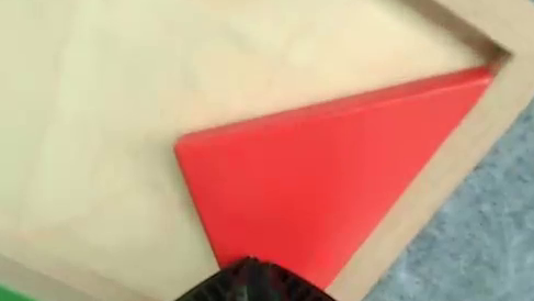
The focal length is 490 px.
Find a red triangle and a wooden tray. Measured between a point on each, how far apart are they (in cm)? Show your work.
Red triangle: pixel (292, 188), depth ≈ 11.0 cm
Wooden tray: pixel (94, 37), depth ≈ 10.4 cm
Difference in the image plane ≈ 5.2 cm
Depth difference = 11.0 − 10.4 = 0.6 cm
Straight-line distance = √(difference in the image plane² + depth difference²) = √(5.2² + 0.6²) = 5.2 cm
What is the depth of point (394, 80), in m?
0.106
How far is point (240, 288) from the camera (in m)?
0.107
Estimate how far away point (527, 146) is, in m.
0.114
